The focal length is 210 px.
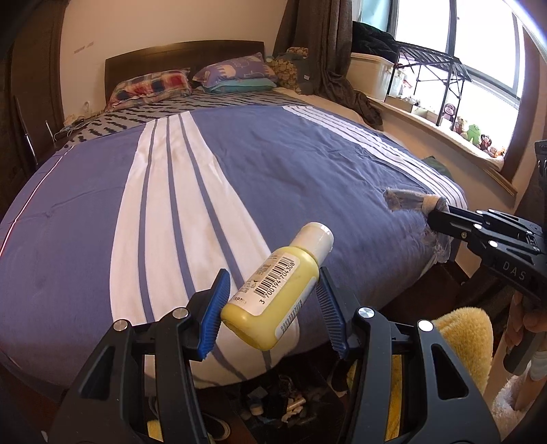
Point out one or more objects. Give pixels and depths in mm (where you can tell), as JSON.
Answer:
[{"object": "yellow rug", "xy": [458, 338]}, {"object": "cloth scrap", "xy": [410, 202]}, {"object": "small yellow bottle", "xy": [277, 290], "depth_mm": 92}]

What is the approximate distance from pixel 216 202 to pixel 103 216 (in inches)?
8.00

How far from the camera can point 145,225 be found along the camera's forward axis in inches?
10.20

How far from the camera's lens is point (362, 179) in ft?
1.33

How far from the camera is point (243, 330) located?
0.08 metres

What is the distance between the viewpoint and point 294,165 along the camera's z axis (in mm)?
410

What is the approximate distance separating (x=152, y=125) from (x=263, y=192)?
647 millimetres

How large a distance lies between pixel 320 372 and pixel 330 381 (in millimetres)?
46

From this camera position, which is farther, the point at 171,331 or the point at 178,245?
the point at 178,245

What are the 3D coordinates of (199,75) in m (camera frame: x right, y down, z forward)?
(-0.613, -1.180, 1.344)

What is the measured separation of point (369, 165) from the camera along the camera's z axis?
18.82 inches

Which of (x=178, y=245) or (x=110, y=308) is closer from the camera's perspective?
(x=110, y=308)

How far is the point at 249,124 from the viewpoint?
64.2 cm

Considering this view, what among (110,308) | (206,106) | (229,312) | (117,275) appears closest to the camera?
(229,312)

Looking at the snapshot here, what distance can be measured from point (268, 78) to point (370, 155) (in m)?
1.37

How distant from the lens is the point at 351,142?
0.61 m

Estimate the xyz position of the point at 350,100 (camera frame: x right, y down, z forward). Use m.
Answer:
(0.489, -0.767, 1.127)

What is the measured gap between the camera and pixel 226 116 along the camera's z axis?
71.6 cm
